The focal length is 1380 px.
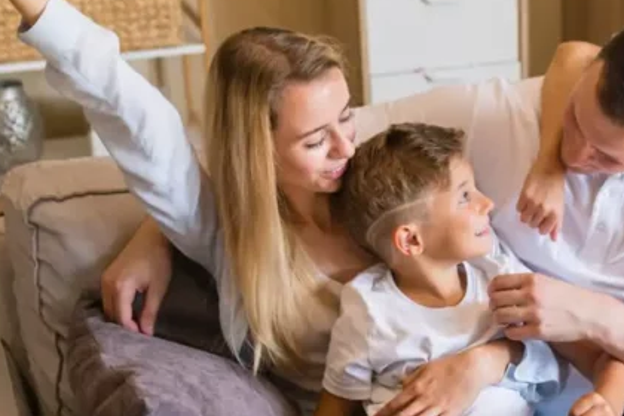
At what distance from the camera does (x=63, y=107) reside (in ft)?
11.6

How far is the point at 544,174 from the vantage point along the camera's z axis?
1.70 meters

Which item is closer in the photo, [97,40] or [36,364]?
[97,40]

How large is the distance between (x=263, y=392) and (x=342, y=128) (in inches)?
13.0

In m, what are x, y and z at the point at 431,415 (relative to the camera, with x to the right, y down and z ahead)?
(0.13, 0.23, 1.54)

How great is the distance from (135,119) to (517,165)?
51 centimetres

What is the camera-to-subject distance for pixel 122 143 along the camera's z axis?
162 cm

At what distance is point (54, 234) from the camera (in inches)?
71.0

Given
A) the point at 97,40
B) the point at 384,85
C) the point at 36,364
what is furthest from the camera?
the point at 384,85

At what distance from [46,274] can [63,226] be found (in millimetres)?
64

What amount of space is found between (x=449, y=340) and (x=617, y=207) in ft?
0.96

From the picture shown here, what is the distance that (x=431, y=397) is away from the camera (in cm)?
155

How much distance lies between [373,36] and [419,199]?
1.71 metres

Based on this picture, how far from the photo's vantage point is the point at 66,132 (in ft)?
11.8

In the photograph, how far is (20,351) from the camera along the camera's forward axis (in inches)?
79.5

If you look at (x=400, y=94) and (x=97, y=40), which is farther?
(x=400, y=94)

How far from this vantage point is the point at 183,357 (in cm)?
165

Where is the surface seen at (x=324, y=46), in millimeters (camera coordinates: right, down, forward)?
(17, -196, 1704)

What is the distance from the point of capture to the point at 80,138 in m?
3.54

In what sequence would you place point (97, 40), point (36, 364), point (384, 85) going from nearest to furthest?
point (97, 40)
point (36, 364)
point (384, 85)

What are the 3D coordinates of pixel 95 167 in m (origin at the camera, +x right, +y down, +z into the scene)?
(-0.29, -0.05, 1.94)

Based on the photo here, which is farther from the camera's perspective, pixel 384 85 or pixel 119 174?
pixel 384 85

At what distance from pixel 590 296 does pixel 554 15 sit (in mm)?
2299
